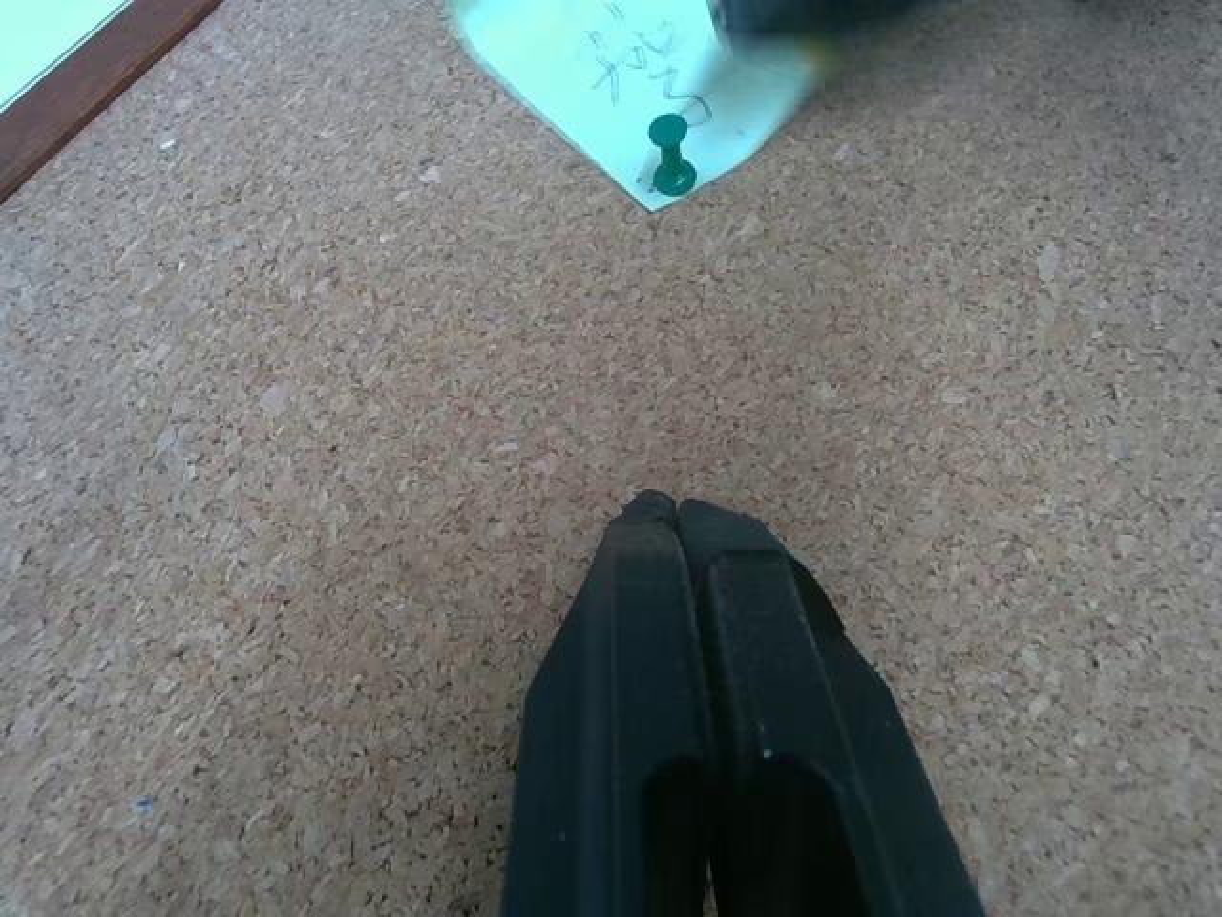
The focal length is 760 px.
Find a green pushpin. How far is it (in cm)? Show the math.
Position in the image: (676, 172)
Edges: (669, 115), (676, 195)
Size in the image = √((676 - 669)² + (195 - 115)²) = 80 px
Actual size ≈ 1.4 cm
Depth = focal length × actual size / size in the image = 760 × 1.4 / 80 = 13.3 cm
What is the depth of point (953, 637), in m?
0.098
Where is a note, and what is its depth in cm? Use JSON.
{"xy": [600, 67], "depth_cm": 15.5}
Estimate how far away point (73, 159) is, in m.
0.153
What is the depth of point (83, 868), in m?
0.092
